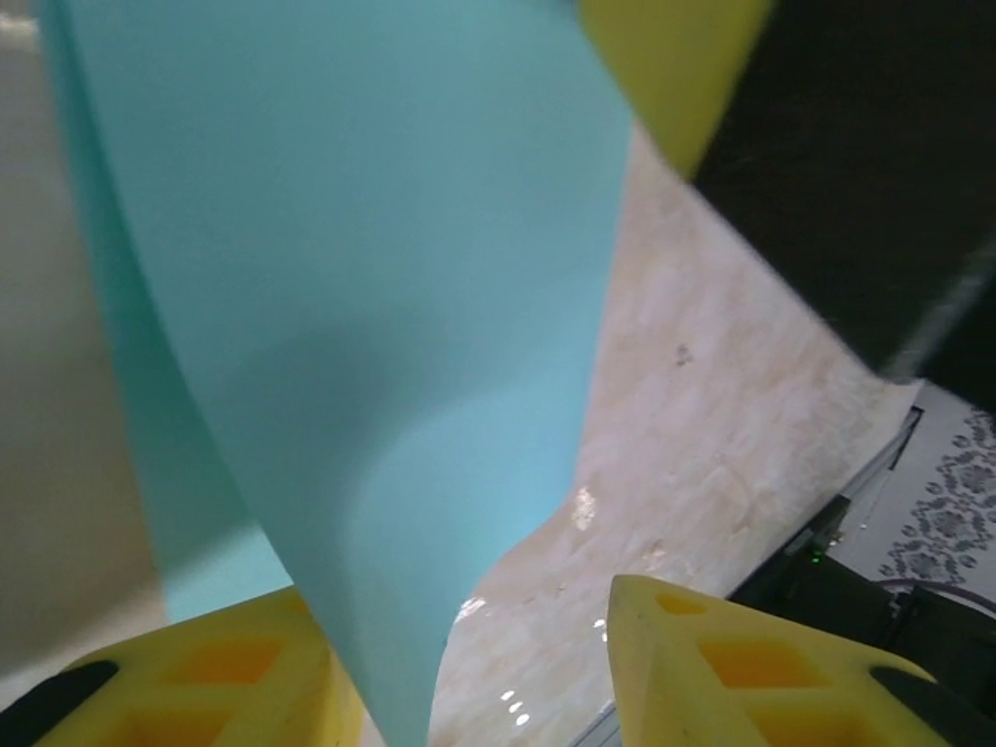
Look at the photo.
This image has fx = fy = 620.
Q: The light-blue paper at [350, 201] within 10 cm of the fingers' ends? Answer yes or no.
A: Yes.
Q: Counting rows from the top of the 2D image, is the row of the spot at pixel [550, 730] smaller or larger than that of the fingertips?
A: Larger.
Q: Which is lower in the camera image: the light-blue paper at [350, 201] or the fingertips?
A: The fingertips.
